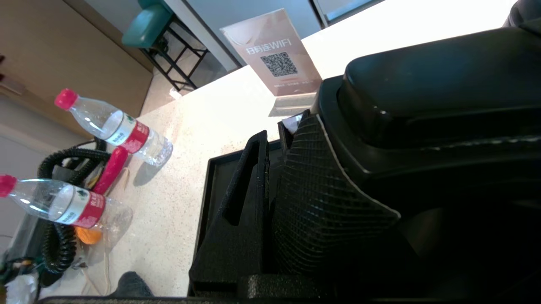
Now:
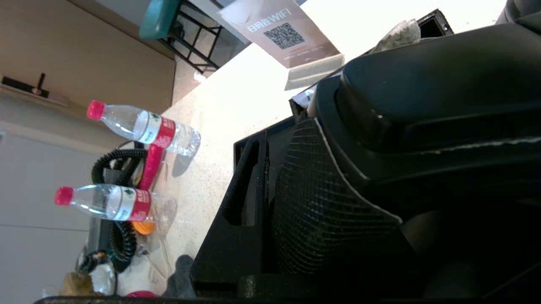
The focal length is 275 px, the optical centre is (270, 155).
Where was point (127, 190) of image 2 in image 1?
[80, 190]
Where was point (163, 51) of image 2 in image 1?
[143, 61]
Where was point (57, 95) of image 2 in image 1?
[13, 81]
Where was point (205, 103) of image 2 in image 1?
[183, 115]
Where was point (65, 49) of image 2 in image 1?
[36, 37]
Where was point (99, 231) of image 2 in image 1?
[31, 234]
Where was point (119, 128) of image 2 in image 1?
[88, 122]
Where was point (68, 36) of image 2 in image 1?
[42, 25]
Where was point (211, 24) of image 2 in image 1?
[197, 46]
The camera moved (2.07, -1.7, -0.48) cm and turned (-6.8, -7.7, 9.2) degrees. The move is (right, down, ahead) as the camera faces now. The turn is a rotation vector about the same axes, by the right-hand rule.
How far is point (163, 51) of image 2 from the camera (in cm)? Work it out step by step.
Same point in image 1: (143, 61)
Lens distortion: small
Without the rotation = (143, 61) rotated by (6.8, 7.7, -9.2) degrees = (165, 48)
Parallax in y = 48 − 51 = -3 px, too small to triangulate
Depth by eye ≈ 274.4 cm
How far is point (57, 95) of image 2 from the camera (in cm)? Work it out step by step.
Same point in image 1: (13, 81)
Lens distortion: small
Without the rotation = (13, 81) rotated by (6.8, 7.7, -9.2) degrees = (59, 92)
Parallax in y = 92 − 95 = -3 px, too small to triangulate
Depth by eye ≈ 187.2 cm
